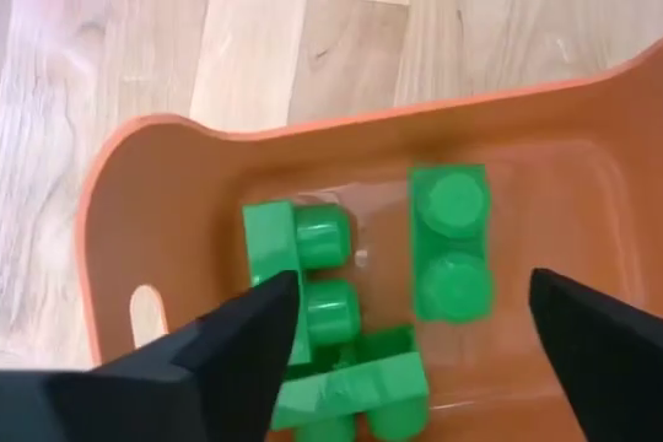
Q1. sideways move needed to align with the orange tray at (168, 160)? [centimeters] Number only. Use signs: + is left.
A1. +7.5

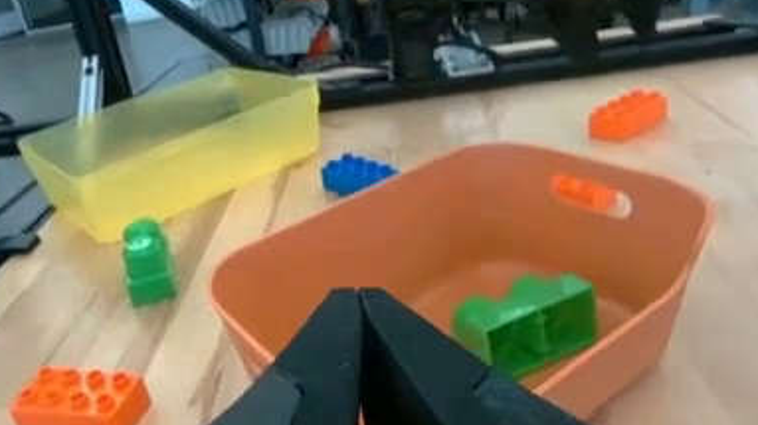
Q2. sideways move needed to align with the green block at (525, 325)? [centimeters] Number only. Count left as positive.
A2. -9.7

